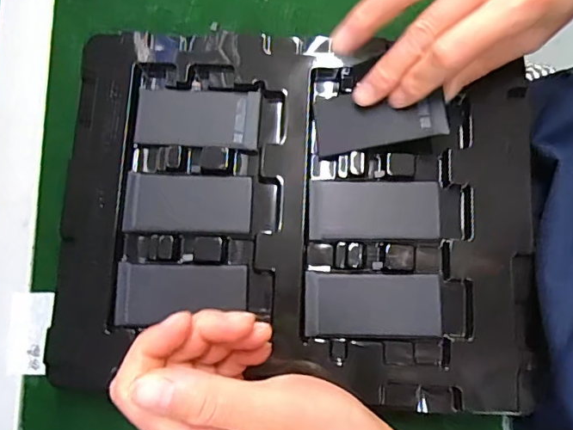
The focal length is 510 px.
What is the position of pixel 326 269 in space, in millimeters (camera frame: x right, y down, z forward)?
(24, 32, 304)

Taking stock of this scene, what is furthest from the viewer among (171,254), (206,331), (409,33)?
(171,254)

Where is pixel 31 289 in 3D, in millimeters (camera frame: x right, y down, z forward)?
(-164, 48, 333)

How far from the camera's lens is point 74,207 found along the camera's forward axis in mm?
315

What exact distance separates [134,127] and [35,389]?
17.4 centimetres

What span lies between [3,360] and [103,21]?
241 millimetres

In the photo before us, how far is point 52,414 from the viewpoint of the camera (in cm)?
31.8

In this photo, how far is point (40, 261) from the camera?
34.0 centimetres

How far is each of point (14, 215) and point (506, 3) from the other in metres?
0.322

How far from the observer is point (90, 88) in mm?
326

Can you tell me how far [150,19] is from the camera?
14.58 inches

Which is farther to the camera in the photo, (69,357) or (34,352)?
(34,352)

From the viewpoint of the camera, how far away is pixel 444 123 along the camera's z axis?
0.293m

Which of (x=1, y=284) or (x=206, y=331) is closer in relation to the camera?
(x=206, y=331)

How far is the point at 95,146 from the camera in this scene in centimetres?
32.2

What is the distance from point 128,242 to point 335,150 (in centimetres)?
13.7

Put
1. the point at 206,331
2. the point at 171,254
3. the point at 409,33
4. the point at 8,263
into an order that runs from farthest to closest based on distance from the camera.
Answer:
the point at 8,263, the point at 171,254, the point at 409,33, the point at 206,331

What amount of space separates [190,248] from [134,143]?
0.248 ft

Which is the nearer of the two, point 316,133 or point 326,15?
point 316,133

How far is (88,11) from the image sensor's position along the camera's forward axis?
1.225 ft

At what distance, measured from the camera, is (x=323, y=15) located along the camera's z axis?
362mm

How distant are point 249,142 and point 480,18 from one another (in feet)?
0.475

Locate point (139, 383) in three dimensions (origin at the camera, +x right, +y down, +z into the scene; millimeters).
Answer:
(-57, 66, 202)
